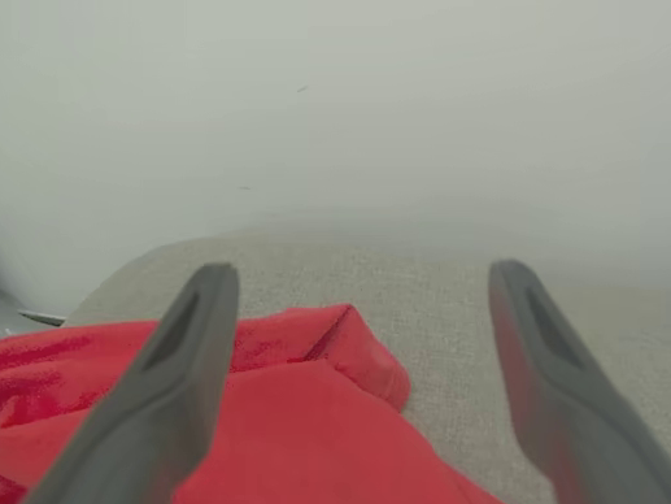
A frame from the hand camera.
direct distance the plain pale wall at column 573, row 9–the spot at column 565, row 230 ... 19.9 centimetres
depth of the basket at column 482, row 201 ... not in frame
distance camera to the spot at column 47, row 300 ... 85.6 centimetres
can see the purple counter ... N
the spot at column 309, row 343 camera depth ... 26.5 centimetres
